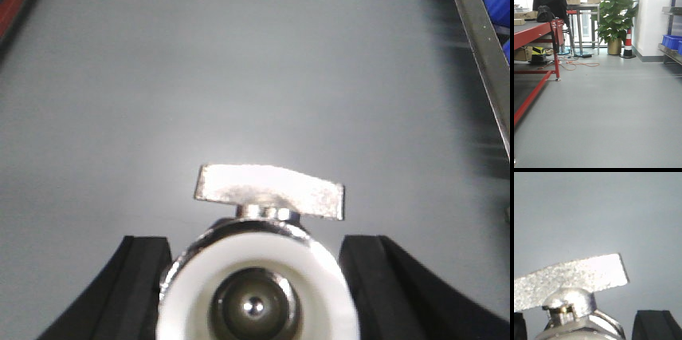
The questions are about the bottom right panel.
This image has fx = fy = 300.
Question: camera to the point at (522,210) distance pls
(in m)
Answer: Close to 1.462 m.

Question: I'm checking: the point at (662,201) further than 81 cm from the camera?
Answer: yes

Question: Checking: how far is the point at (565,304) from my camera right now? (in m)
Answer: Its depth is about 0.201 m.

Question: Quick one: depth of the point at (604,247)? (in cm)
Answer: Somewhere near 137.6 cm.

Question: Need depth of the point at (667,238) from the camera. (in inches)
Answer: 55.9 in, roughly.

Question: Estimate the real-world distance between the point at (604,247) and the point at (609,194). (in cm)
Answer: Estimated: 31.9 cm.

